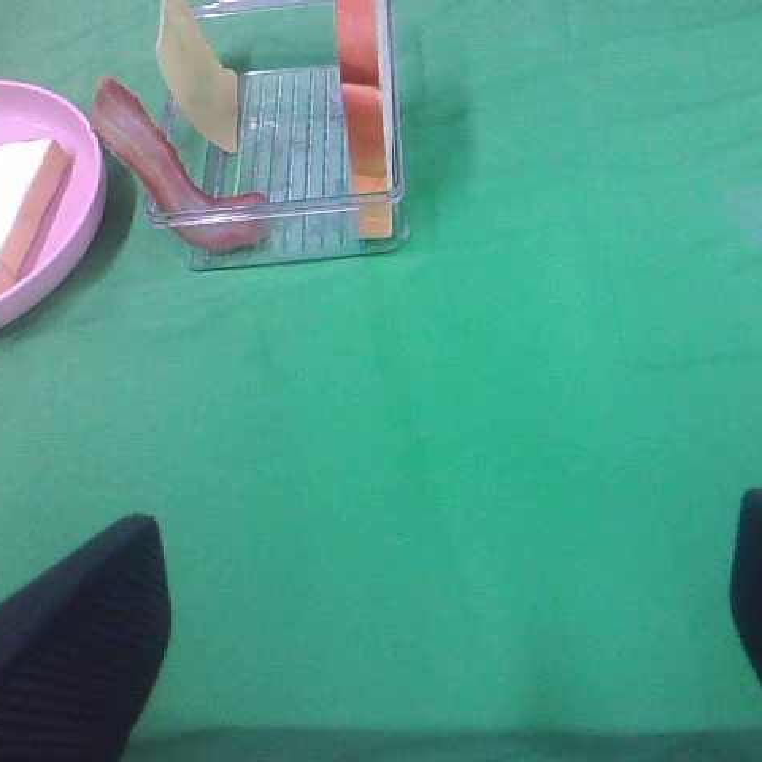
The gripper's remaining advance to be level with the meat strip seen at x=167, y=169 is 32.4 cm.
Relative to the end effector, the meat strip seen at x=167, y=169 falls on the left.
